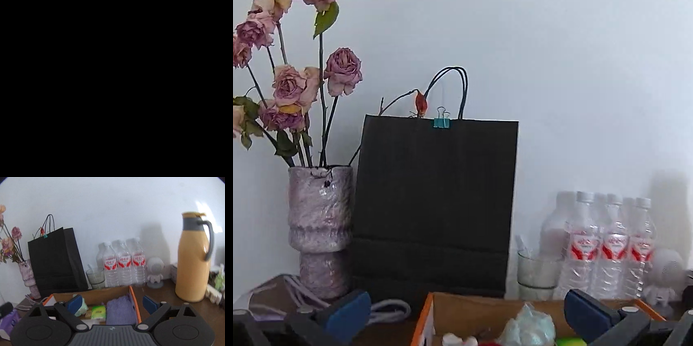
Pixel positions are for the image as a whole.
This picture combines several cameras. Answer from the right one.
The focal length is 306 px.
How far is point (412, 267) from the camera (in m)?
0.47
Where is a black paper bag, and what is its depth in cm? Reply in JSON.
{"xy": [435, 204], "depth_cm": 45.6}
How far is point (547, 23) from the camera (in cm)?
50.2
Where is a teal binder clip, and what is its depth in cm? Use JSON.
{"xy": [442, 123], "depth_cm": 45.2}
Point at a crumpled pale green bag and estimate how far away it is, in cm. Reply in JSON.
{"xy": [529, 332], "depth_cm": 35.9}
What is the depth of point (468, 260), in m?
0.46
